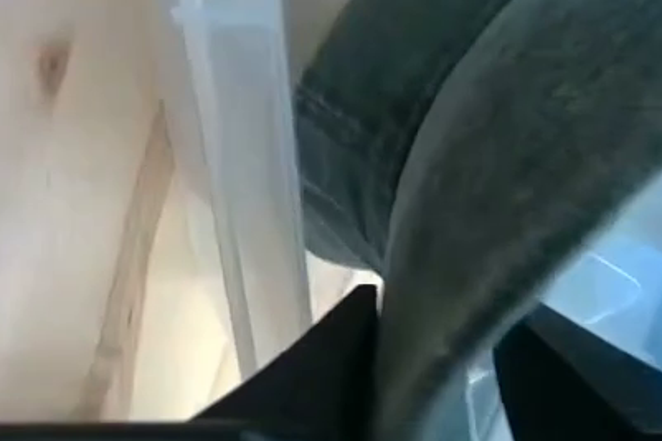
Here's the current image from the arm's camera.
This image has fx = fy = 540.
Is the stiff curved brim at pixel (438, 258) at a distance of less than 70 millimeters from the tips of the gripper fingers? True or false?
true
